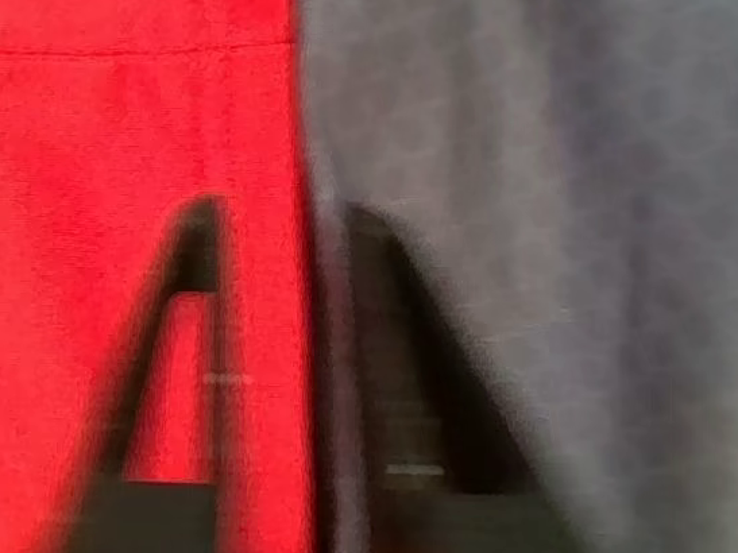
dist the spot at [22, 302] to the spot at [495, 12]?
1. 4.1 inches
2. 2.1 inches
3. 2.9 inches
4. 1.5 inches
1. 4.1 inches
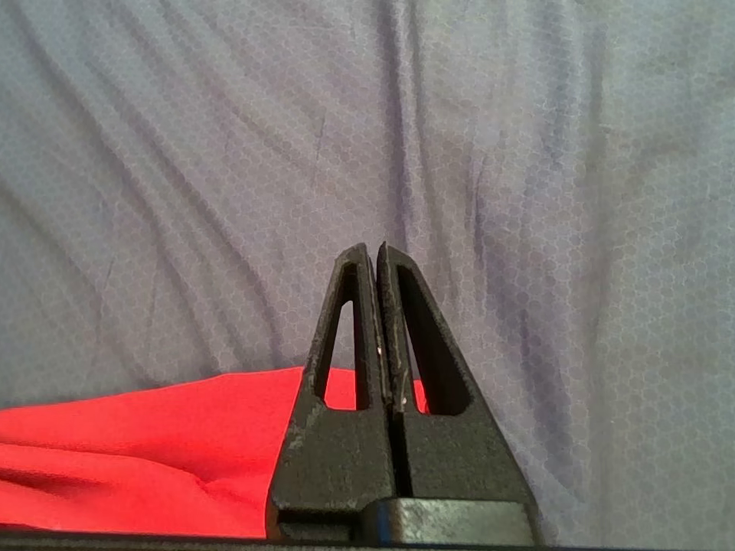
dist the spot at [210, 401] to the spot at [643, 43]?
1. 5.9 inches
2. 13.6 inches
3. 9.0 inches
2. 13.6 inches
